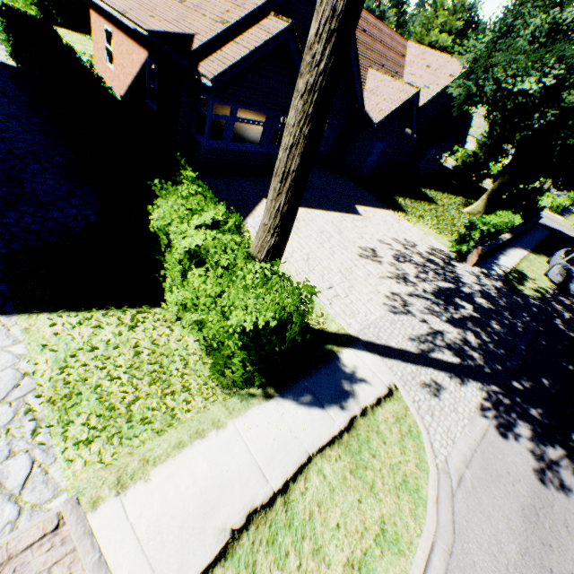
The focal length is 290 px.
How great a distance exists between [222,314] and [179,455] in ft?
7.03

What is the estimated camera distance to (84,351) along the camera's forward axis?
4.90 metres

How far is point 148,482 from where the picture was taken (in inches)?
151

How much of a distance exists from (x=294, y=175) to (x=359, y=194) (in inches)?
519

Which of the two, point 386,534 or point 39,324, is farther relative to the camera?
point 39,324

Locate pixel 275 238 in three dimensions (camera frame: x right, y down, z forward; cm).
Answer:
(-19, -83, 489)

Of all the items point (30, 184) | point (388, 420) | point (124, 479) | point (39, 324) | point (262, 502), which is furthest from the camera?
point (30, 184)

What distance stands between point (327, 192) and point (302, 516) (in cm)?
1349

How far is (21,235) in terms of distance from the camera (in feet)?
20.4

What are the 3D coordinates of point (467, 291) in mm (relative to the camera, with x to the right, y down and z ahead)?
(7330, 164, 11641)

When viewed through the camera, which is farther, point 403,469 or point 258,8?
point 258,8

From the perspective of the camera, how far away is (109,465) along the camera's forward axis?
3.88m

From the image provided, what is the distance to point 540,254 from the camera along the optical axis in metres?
19.6

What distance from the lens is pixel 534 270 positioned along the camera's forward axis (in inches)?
648

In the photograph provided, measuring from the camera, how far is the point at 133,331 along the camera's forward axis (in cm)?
547

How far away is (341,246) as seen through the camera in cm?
1088

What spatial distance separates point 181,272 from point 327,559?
492 cm

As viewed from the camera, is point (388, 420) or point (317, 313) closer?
point (388, 420)

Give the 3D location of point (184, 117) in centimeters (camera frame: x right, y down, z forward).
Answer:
(-391, -643, 1091)

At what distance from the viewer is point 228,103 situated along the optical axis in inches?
410

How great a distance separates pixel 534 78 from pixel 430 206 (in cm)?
755

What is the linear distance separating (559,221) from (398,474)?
43353 mm

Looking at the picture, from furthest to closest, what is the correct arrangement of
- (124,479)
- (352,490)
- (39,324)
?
(39,324)
(352,490)
(124,479)
